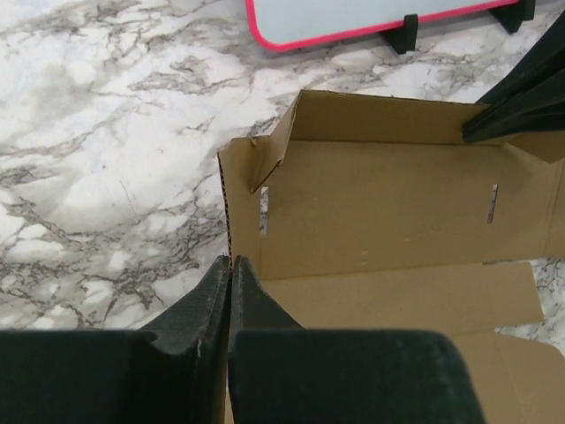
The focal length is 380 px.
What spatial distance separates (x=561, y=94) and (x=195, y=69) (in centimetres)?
25.7

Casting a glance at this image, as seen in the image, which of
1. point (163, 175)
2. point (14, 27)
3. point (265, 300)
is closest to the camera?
point (265, 300)

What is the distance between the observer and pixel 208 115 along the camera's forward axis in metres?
0.31

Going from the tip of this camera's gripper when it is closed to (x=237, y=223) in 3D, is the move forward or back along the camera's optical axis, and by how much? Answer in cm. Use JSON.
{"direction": "forward", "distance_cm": 5.1}

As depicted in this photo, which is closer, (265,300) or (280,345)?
(280,345)

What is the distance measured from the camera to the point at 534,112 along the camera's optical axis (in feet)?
0.68

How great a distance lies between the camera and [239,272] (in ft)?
0.40

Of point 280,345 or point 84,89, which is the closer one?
point 280,345

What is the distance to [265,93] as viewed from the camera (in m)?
0.33

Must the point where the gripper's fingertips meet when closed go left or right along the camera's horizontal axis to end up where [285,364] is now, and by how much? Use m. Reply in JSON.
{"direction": "right", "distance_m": 0.020}

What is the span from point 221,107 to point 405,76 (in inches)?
7.21

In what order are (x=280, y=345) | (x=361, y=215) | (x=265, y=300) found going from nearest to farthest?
(x=280, y=345) < (x=265, y=300) < (x=361, y=215)

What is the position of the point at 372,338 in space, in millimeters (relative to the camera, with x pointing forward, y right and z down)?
(35, 8, 11)

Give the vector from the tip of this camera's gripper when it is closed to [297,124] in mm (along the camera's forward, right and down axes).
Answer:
(72, 28, -71)

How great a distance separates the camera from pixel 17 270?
0.23 m

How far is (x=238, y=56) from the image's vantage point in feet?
1.12

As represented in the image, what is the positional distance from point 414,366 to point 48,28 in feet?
1.27

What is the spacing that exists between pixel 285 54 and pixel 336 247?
200mm

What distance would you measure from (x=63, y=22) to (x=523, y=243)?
1.368 ft

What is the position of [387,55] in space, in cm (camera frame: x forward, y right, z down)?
(38.2, 10.2, -15.3)

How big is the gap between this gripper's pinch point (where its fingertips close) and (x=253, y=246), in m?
0.07

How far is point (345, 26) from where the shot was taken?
345mm

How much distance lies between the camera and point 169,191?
0.909 feet

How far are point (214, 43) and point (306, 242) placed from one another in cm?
21.2

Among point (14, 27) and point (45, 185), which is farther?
point (14, 27)

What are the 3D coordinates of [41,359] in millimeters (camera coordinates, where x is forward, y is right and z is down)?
(31, -21, 13)

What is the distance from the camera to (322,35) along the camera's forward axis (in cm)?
33.9
